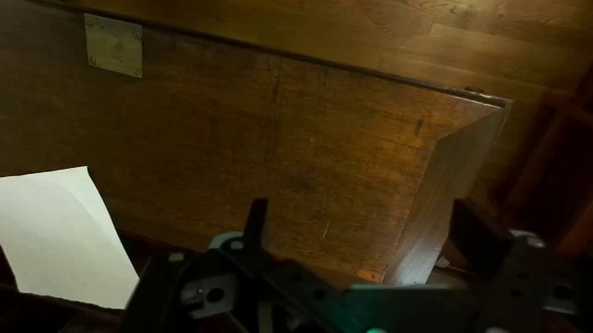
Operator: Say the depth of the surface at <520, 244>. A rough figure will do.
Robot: 12 centimeters
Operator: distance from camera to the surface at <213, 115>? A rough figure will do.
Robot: 46 centimeters
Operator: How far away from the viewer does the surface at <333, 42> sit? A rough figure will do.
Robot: 116 centimeters
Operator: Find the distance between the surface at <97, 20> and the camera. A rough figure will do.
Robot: 44 centimeters
